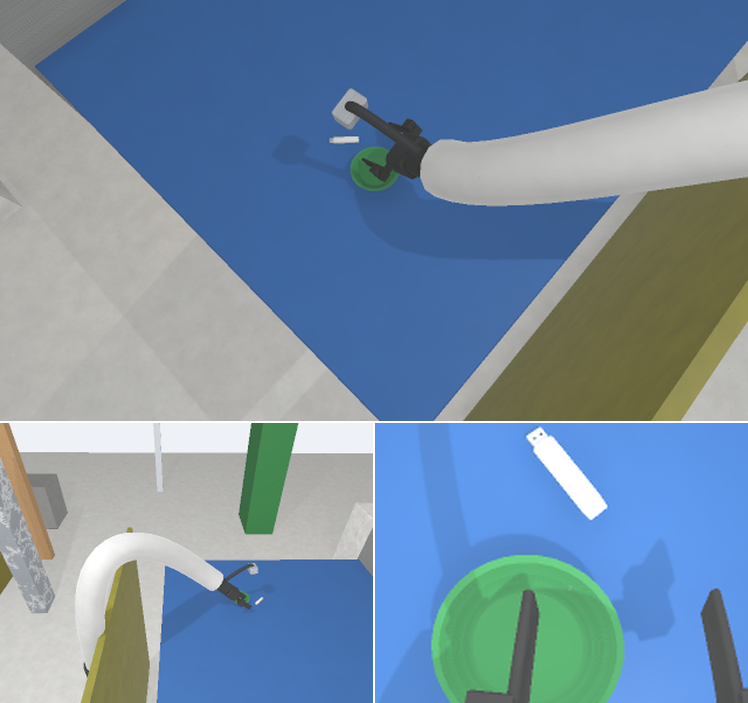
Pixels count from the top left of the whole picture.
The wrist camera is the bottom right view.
Query: I want to know how far the plug at x=567, y=473 is from the bowl at x=562, y=647. Answer in cm. Number only.
Result: 7.4
Query: What's the range from the camera to the plug at x=567, y=473? Answer in cm. Number only.
Result: 13.6
Query: what depth is the bowl at x=562, y=647 at
Answer in cm. Number only.
Result: 13.7
Query: How far away from the viewer does the spot at x=644, y=475 sit? Answer in cm. Number only.
Result: 14.8
Query: From the camera, how far is the spot at x=430, y=452? Answer in cm. Number only.
Result: 13.8
Query: If you measured straight from the spot at x=481, y=519 to the spot at x=430, y=452 with a ruler, what would you get? Answer in cm. Number only.
Result: 4.0
Query: Find the depth of the spot at x=567, y=582. Answer in cm. Number only.
Result: 13.1
Query: How much is the distance from the spot at x=567, y=582 to the spot at x=648, y=578? Answer in cm. Number only.
Result: 4.0
